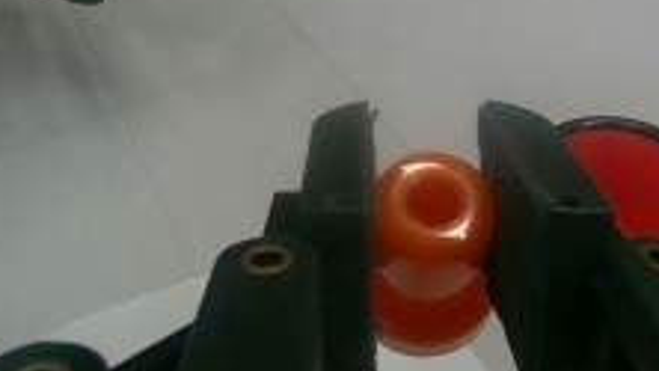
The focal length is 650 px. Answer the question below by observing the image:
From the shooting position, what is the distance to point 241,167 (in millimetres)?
257

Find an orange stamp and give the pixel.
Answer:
(425, 247)

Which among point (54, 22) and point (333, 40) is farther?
point (54, 22)

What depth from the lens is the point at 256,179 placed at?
0.251 m

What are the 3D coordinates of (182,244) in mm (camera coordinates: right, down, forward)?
(-51, 20, 234)

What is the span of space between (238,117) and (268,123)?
0.014 meters

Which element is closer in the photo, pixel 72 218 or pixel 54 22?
pixel 72 218

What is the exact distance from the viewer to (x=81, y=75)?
1.019 ft

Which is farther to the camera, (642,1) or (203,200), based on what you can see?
(642,1)

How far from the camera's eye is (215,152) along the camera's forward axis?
10.39 inches

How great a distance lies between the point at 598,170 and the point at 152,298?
0.155 meters

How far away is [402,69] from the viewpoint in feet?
0.937

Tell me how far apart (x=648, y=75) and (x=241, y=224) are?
0.586ft

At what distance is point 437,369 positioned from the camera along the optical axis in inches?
7.48

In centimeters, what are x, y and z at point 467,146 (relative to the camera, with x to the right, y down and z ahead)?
(5.4, -1.5, 24.9)

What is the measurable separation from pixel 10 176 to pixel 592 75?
0.245 metres

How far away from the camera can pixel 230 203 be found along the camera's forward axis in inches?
9.64

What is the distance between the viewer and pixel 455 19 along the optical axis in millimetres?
307
